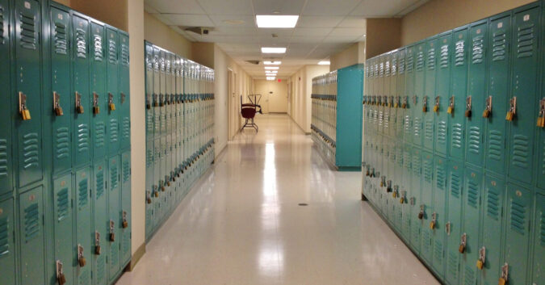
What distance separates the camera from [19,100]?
6.69 ft

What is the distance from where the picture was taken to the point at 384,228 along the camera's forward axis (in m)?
5.17

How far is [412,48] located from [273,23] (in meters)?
3.25

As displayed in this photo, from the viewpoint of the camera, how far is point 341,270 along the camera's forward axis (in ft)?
12.9

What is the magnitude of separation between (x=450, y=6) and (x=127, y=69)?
3.38 meters

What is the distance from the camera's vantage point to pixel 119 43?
354 cm

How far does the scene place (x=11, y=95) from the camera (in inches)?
77.9

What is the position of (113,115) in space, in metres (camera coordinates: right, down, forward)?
(-1.21, -0.20, 3.40)

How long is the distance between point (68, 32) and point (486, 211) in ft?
9.03

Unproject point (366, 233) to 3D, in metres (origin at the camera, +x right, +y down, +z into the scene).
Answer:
(1.05, 1.01, 4.99)

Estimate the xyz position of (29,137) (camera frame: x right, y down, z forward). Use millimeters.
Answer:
(-1164, -23, 2148)

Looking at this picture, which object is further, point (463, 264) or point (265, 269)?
point (265, 269)

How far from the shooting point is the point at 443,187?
350 centimetres

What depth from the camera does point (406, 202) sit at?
4473 millimetres

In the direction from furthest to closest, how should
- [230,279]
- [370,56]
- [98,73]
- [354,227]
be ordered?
[370,56] → [354,227] → [230,279] → [98,73]

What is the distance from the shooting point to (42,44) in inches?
89.4

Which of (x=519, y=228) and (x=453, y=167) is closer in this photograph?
(x=519, y=228)

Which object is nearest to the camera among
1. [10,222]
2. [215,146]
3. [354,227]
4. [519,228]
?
[10,222]

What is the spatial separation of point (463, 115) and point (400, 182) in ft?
5.52

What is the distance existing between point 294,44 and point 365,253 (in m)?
6.41

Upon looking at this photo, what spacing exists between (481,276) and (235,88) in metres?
13.4

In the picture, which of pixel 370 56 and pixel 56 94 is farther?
pixel 370 56

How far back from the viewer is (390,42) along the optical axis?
21.8 feet
